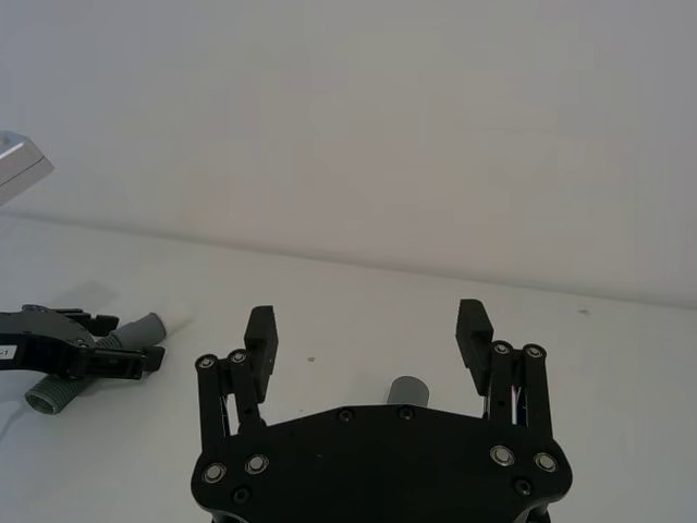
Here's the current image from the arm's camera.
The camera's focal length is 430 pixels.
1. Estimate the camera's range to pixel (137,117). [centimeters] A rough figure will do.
38 centimeters
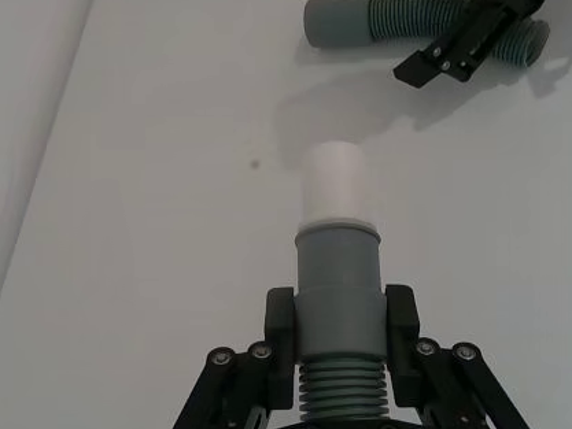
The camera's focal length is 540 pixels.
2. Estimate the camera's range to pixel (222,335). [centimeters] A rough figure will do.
24 centimeters
